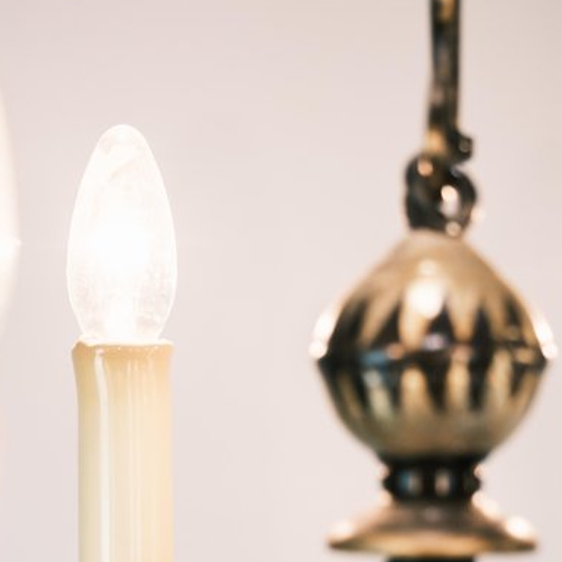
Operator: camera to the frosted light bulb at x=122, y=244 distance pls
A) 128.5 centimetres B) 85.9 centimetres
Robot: B
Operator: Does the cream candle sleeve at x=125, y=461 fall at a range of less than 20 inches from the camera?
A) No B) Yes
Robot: A
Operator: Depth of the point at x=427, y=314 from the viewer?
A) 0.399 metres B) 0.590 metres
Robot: B
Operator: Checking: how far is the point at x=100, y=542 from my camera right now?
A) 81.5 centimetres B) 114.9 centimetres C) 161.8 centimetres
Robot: A
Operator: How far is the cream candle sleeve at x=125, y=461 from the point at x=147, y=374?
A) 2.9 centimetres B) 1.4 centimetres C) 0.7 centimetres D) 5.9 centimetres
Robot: A
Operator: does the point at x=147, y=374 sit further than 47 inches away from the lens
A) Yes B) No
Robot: B
